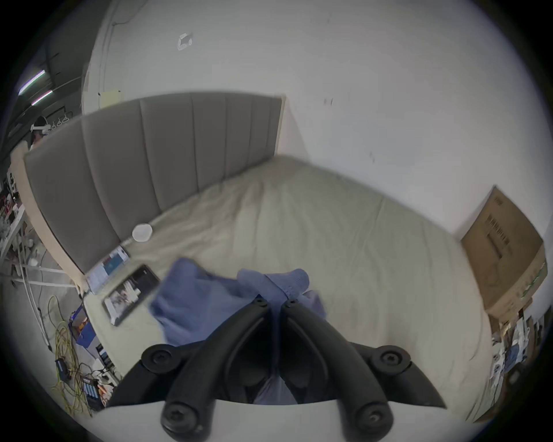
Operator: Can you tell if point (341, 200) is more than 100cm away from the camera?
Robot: No
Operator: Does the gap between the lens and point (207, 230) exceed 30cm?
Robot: Yes
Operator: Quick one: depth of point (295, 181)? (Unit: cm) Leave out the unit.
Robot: 72.4
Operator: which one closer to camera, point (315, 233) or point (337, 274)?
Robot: point (337, 274)
